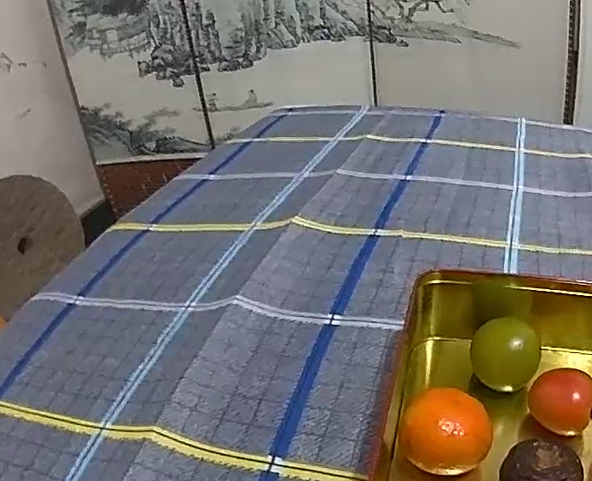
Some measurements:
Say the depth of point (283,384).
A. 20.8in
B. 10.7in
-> B.
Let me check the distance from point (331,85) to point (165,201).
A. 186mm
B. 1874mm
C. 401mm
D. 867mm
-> D.
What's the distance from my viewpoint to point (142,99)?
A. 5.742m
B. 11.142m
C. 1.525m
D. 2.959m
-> C.
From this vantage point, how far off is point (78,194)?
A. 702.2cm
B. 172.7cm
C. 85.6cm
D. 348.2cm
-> B.
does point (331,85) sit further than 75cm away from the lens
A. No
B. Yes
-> B.
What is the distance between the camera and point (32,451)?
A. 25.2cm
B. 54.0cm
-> A.
